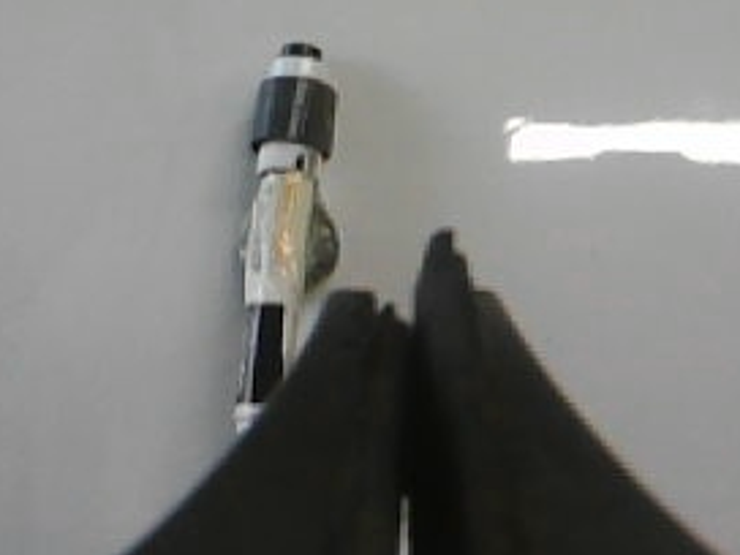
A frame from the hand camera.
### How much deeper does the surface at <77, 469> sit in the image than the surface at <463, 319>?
29.7 cm

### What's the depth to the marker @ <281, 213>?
38.9 cm

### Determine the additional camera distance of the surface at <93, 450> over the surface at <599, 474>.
31.9 cm

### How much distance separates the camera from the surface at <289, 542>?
8.3 cm

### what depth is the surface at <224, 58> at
41.0 cm

